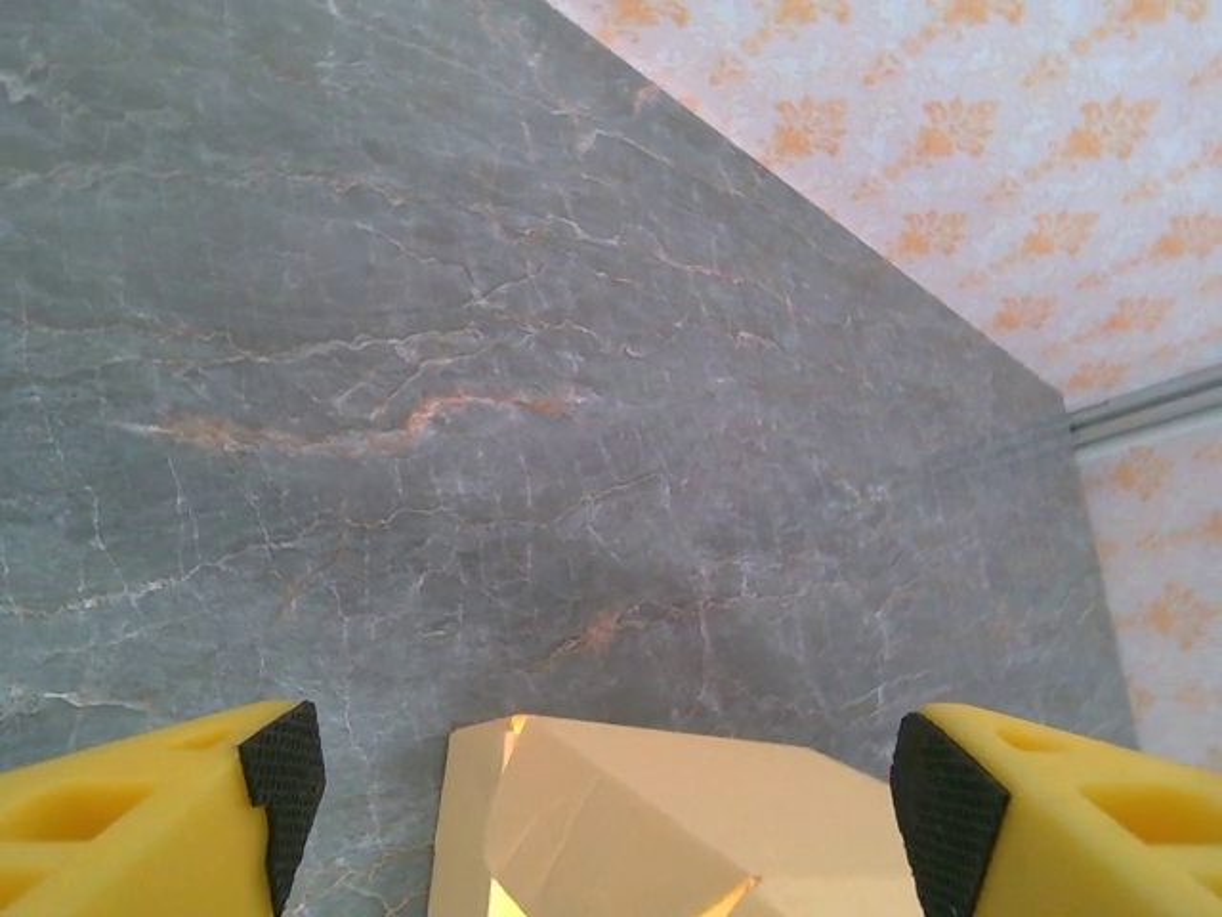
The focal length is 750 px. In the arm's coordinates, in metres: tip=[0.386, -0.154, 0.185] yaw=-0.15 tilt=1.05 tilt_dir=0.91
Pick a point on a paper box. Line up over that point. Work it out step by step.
Paper box: pixel (652, 816)
Where the gripper would land: (233, 766)
Gap right in the picture ~ 0.068 m
Gap up in the picture ~ -0.012 m
Picture right, in the arm's axes = (cos(yaw), sin(yaw)) = (cos(-0.15), sin(-0.15)) = (0.989, -0.149)
Picture up, in the arm's axes = (-sin(yaw), cos(yaw)) = (0.149, 0.989)
Move = gap right * picture right + gap up * picture up = 0.068 * (0.989, -0.149) + (-0.012) * (0.149, 0.989) = (0.065, -0.022) m
Goal = tip + move = (0.386, -0.154) + (0.065, -0.022) = (0.451, -0.176) m
Length of the move = sqrt(0.065**2 + (-0.022)**2) = 0.069 m
Lined up before the move (within 0.02 m)? 0.069 >= 0.02, so no
